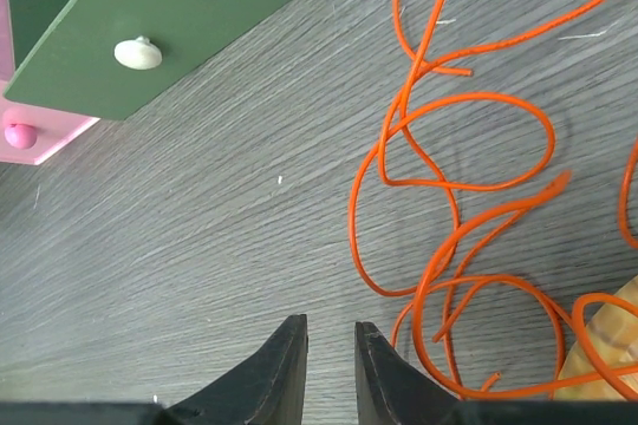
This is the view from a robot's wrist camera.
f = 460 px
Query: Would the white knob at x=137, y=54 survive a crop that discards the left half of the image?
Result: No
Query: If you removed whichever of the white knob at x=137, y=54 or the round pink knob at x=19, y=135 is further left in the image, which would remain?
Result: The white knob
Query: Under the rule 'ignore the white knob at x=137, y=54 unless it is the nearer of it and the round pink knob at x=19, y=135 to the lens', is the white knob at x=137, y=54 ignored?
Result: No
